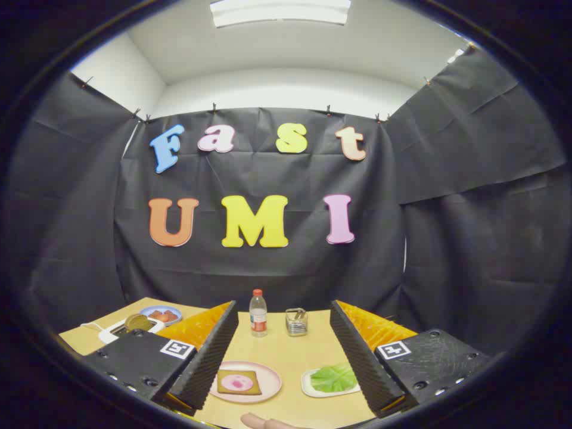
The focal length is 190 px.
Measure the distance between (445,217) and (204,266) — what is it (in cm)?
126.9

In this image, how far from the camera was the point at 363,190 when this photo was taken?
104.5cm

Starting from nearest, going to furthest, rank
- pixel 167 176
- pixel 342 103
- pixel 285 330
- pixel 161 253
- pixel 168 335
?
1. pixel 168 335
2. pixel 285 330
3. pixel 161 253
4. pixel 167 176
5. pixel 342 103

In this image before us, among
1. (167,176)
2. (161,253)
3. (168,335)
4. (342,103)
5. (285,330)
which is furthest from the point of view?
(342,103)

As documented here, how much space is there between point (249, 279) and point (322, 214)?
0.571 m

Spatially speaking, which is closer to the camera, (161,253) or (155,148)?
(161,253)

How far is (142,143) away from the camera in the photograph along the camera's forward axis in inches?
38.41

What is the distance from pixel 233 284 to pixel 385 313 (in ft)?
3.075

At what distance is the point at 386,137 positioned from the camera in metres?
1.077

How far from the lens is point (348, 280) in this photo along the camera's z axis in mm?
1004

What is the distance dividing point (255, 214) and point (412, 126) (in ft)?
3.617

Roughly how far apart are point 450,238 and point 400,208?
1.347 ft

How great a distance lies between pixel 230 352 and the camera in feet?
1.452

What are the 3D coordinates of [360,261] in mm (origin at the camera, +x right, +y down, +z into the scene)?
(424, 307, 1013)

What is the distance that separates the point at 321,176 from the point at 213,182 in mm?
625

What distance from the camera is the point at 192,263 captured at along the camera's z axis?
3.053 ft

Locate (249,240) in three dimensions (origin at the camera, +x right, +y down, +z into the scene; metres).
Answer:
(-0.193, 0.158, 1.006)

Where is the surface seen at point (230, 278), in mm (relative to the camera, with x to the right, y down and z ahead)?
(-300, 390, 943)

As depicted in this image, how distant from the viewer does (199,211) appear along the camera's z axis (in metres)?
1.004

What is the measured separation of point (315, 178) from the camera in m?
1.082

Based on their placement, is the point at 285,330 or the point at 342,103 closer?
the point at 285,330

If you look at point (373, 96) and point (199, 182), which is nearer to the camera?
point (199, 182)

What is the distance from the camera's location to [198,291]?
35.36 inches
